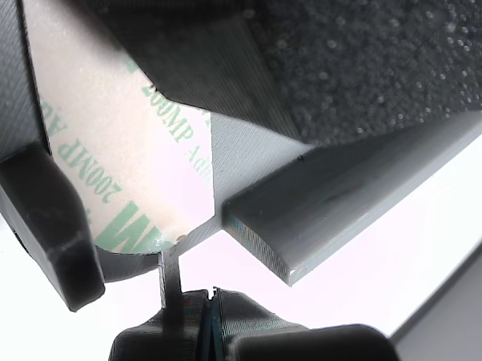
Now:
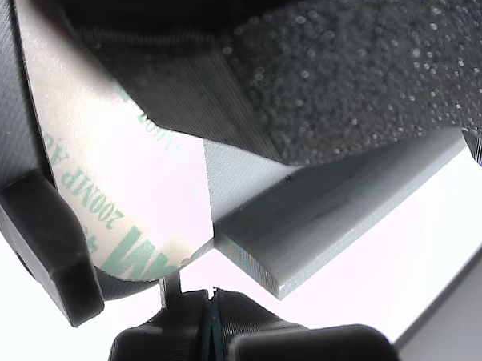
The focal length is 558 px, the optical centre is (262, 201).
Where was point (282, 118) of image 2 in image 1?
[304, 92]
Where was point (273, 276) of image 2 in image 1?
[283, 260]
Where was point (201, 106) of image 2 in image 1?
[216, 76]
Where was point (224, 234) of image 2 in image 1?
[233, 216]
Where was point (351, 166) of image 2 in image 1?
[365, 148]
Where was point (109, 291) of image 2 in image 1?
[109, 273]
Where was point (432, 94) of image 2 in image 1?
[464, 73]
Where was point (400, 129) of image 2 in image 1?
[428, 109]
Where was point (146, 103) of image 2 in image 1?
[156, 73]
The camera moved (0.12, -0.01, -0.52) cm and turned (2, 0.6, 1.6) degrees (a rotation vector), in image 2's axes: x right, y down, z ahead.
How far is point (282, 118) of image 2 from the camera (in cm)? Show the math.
Same point in image 1: (304, 92)
Lens distortion: small
With the camera's turn undone = (304, 92) rotated by (-2, -0.6, -1.6) degrees = (295, 111)
Shift in x = 295 - 282 = 13 px
Pixels from centre = 295 - 262 = 33 px
Depth = (focal length * move right - pixels from centre * move ahead) / shift = (558 * 0.12 - 33 * (-0.52)) / 13 = (66.96 - (-17.16)) / 13 = 84.12 / 13 = 6.5 cm
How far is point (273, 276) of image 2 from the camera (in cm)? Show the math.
Same point in image 1: (283, 260)
Lens distortion: small
With the camera's turn undone = (283, 260) rotated by (-2, -0.6, -1.6) degrees = (279, 279)
Shift in x = 279 - 273 = 6 px, too small to triangulate
Estimated depth: about 11.4 cm
